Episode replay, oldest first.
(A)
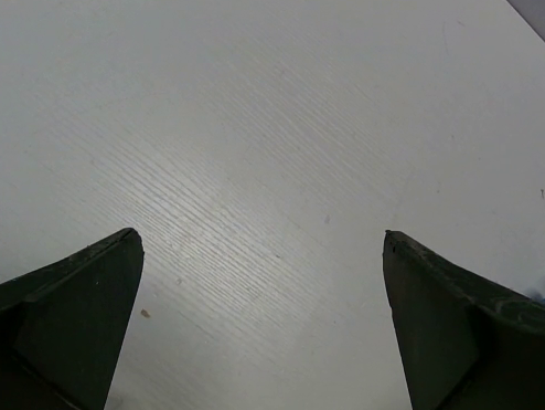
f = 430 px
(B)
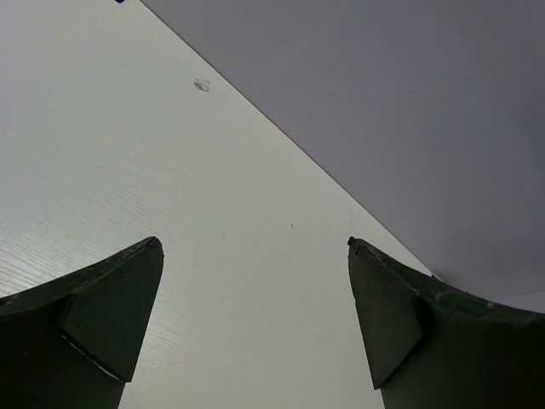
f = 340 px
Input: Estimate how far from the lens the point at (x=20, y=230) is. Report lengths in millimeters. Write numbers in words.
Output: three hundred three millimetres
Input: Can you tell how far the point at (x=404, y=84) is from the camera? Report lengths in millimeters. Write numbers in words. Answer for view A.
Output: four hundred millimetres
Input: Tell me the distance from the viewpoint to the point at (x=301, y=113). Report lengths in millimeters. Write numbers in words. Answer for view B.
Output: five hundred eighty-three millimetres
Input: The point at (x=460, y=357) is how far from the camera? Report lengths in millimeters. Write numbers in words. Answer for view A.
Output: eighty-five millimetres
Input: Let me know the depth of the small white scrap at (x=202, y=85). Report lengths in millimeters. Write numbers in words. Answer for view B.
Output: five hundred twenty-one millimetres
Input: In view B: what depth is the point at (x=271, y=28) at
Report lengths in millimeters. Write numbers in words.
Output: four hundred eighty-four millimetres
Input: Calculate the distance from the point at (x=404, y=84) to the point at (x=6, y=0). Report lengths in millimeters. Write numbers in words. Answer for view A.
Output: three hundred twenty-four millimetres
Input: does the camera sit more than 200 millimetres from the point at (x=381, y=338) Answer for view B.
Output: no
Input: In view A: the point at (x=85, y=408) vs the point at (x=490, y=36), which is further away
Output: the point at (x=490, y=36)
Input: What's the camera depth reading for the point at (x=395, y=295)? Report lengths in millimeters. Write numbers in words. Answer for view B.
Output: ninety-three millimetres
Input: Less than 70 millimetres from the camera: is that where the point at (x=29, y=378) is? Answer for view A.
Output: no
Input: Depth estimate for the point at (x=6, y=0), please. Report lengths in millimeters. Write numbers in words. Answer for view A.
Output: two hundred eighty-four millimetres
